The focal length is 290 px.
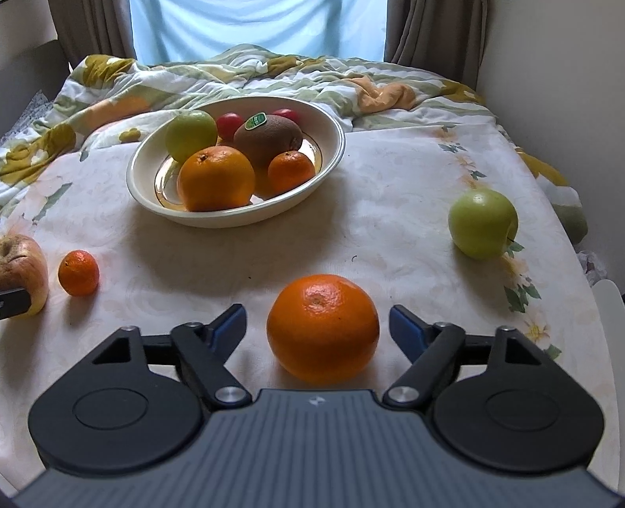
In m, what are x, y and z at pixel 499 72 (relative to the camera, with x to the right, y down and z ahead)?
(0.738, -0.703, 0.811)

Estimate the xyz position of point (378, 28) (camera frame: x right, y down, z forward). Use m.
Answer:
(0.323, -1.094, 1.097)

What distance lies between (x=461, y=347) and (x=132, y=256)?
22.3 cm

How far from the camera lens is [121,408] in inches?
1.80

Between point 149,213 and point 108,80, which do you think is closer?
point 149,213

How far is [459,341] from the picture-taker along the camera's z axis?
0.266ft

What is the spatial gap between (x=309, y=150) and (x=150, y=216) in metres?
0.159

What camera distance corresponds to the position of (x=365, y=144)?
291 millimetres

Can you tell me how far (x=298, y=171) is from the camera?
0.688ft

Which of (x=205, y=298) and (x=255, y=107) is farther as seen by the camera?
(x=255, y=107)

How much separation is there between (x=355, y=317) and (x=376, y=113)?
73.4 cm

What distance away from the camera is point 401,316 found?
4.80 inches

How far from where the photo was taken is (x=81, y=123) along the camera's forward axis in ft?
2.115

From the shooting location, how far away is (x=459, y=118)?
69.3 centimetres

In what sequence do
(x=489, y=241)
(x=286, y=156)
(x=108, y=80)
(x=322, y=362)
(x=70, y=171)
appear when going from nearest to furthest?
(x=322, y=362), (x=489, y=241), (x=286, y=156), (x=70, y=171), (x=108, y=80)

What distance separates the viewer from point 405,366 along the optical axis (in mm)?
155

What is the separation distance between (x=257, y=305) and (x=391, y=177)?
0.167 m

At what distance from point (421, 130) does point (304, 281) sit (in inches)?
11.04

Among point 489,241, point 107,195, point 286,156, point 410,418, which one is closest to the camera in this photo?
point 410,418

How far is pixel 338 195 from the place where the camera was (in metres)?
0.240

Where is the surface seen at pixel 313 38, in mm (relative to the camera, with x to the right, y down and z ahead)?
(1, -1034, 1144)

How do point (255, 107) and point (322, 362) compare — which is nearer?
point (322, 362)

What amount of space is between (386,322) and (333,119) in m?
0.188
